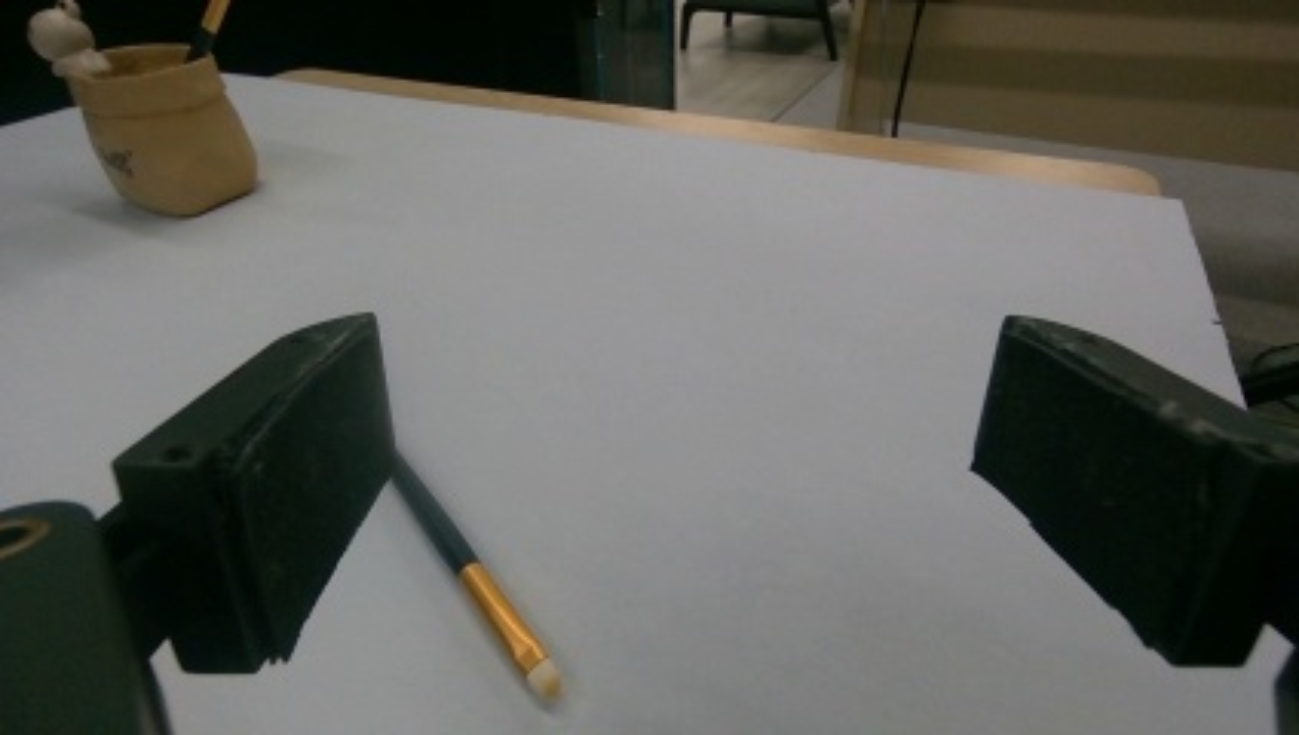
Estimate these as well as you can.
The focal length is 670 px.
(1) For my lab report, what is the width of the holder @ (163, 124)? Tell me briefly.
Solution: Roughly 74 mm.
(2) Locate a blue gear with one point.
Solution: No blue gear in view, so I can't say.
